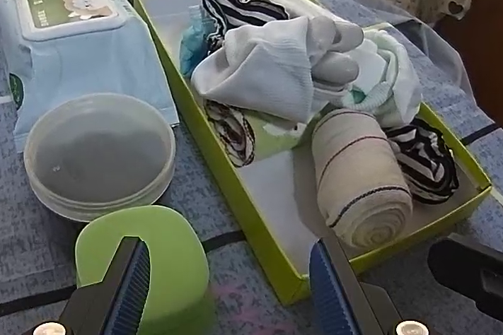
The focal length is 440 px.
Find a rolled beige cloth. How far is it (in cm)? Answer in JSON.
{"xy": [360, 188], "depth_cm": 20.4}
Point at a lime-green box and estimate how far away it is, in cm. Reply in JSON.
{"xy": [477, 191], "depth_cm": 24.6}
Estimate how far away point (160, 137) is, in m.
0.198
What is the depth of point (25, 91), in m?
0.224
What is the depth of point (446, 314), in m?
0.205
